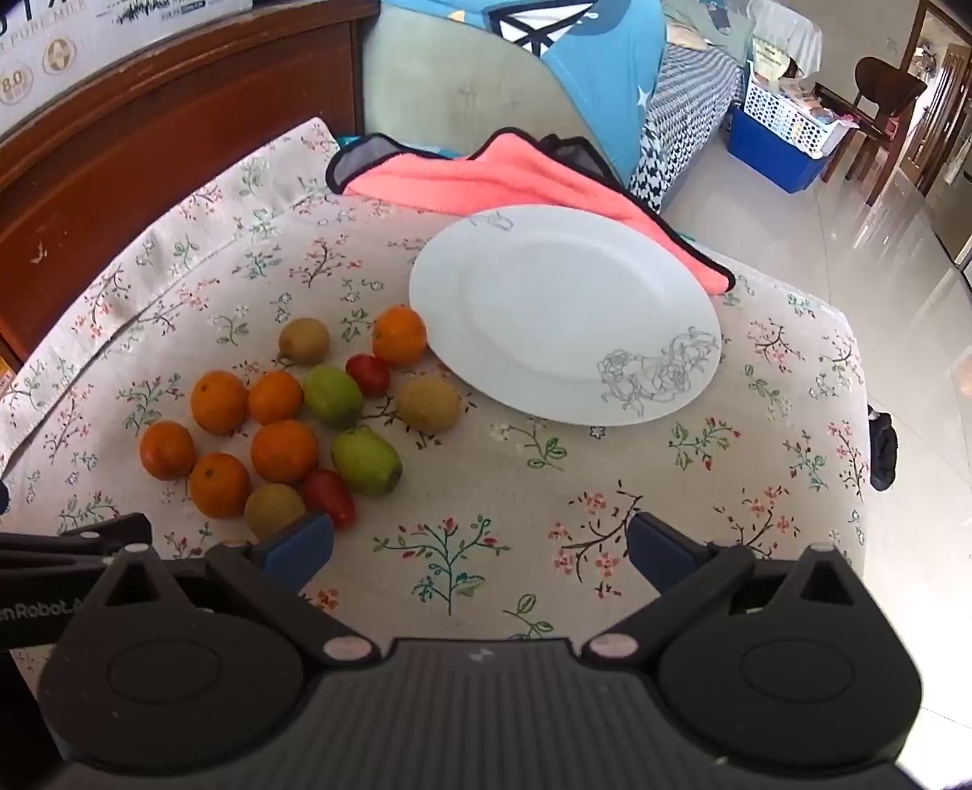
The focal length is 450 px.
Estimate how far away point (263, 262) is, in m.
0.298
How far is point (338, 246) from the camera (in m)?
0.311
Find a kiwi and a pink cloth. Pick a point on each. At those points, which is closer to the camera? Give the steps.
Kiwi: pixel (426, 401), depth: about 21.5 cm
Pink cloth: pixel (511, 174), depth: about 33.1 cm
Comparison: 21.5 < 33.1
Answer: kiwi
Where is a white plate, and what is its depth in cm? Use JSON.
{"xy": [558, 311], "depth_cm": 28.0}
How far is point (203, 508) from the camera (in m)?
0.181
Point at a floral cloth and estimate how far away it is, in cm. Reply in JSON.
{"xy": [497, 533], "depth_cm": 20.1}
